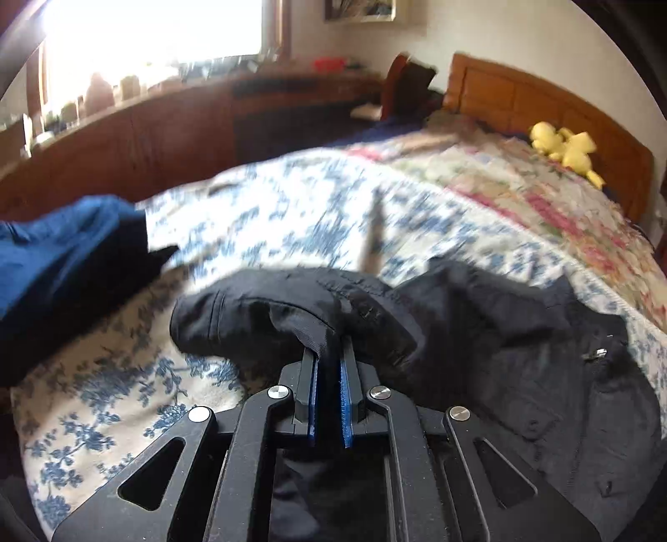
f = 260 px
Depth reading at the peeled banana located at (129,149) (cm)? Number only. Not in this picture
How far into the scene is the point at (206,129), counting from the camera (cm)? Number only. 77.1
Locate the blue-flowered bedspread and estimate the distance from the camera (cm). (292,208), 38.4 cm
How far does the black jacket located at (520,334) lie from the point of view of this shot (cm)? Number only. 20.5
